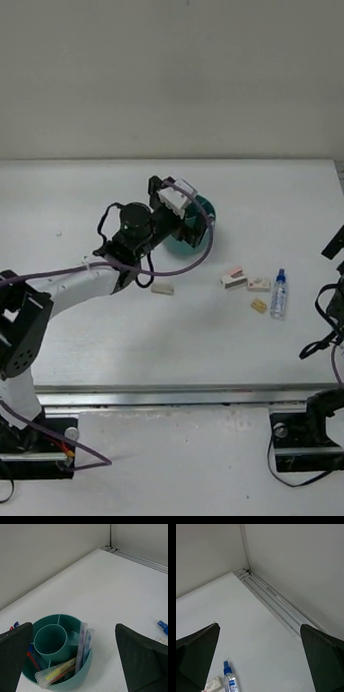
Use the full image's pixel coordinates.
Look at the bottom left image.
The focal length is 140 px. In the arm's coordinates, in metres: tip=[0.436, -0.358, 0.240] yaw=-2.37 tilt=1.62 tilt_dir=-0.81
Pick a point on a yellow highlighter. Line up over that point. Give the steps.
Yellow highlighter: at (57, 672)
Going straight down, the gripper lands at: (82, 668)
Gap right in the image ≈ -0.042 m
Gap up in the image ≈ -0.013 m
Image right, in the arm's axes = (cos(yaw), sin(yaw)) = (cos(-2.37), sin(-2.37)) = (-0.717, -0.697)
Image up, in the arm's axes = (-sin(yaw), cos(yaw)) = (0.697, -0.717)
Move = gap right * image right + gap up * image up = -0.042 * (-0.717, -0.697) + (-0.013) * (0.697, -0.717) = (0.021, 0.039) m
New position = tip + move = (0.436, -0.358) + (0.021, 0.039) = (0.457, -0.319) m
Distance to move = sqrt(0.021^2 + 0.039^2) = 0.044 m
Lined up before moving (within 0.02 m)? 0.044 >= 0.02, so no
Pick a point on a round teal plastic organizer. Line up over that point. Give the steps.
Round teal plastic organizer: at (59, 616)
Going straight down, the gripper lands at: (82, 668)
Gap right in the image ≈ -0.050 m
Gap up in the image ≈ 0.109 m
Image right, in the arm's axes = (cos(yaw), sin(yaw)) = (cos(-2.37), sin(-2.37)) = (-0.717, -0.697)
Image up, in the arm's axes = (-sin(yaw), cos(yaw)) = (0.697, -0.717)
Move = gap right * image right + gap up * image up = -0.050 * (-0.717, -0.697) + 0.109 * (0.697, -0.717) = (0.112, -0.043) m
New position = tip + move = (0.436, -0.358) + (0.112, -0.043) = (0.548, -0.401) m
Distance to move = sqrt(0.112^2 + (-0.043)^2) = 0.120 m
Lined up before moving (within 0.02 m)? 0.120 >= 0.02, so no
